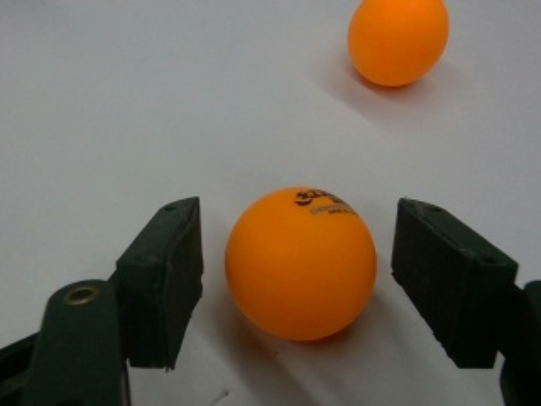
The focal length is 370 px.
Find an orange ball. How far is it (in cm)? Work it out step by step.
Pixel: (399, 27)
Endpoints: (349, 43), (445, 43)
Size in the image = 445 − 349 = 96 px
True size ≈ 3.7 cm
Depth = focal length × true size ÷ size in the image = 370 × 3.7 ÷ 96 = 14.3 cm
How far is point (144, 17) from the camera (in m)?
0.191
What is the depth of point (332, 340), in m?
0.107
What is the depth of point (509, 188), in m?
0.137
